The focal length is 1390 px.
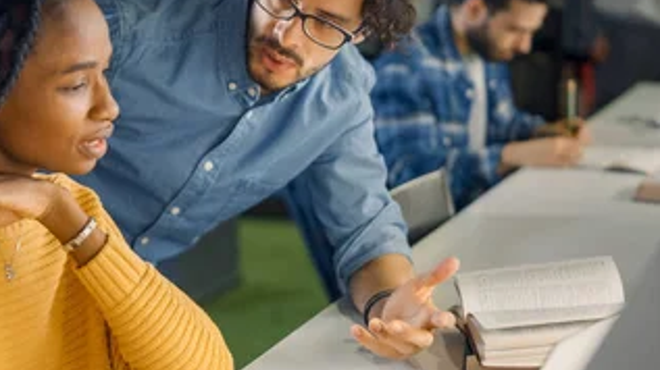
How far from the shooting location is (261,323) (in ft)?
13.6

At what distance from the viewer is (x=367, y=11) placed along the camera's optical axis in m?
1.85

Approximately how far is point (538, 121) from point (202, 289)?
1.33 m

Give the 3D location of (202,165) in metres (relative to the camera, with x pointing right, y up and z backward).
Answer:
(-0.19, 0.03, -2.03)

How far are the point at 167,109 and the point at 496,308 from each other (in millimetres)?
569

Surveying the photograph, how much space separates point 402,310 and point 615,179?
1.49 meters

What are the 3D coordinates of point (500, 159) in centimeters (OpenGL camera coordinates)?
(41, 6, -332)

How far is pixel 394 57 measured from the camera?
3.11m

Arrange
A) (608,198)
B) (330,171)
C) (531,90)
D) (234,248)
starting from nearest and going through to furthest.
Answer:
1. (330,171)
2. (608,198)
3. (234,248)
4. (531,90)

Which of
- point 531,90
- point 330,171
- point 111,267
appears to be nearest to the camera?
point 111,267

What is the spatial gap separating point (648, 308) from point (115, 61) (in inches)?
51.2

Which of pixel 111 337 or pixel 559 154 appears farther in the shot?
pixel 559 154

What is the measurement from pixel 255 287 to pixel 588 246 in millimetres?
2217

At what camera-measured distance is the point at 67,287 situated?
1.58 meters

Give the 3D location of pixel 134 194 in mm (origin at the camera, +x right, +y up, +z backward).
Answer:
(-294, -14, -2089)

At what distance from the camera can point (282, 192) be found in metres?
2.26

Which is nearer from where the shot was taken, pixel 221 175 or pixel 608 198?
pixel 221 175

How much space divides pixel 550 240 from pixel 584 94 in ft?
11.7

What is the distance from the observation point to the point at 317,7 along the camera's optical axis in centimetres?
182

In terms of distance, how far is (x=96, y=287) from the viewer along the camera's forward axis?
1489mm

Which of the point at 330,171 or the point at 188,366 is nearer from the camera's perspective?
the point at 188,366

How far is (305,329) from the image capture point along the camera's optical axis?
198 cm

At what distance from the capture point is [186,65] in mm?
1982
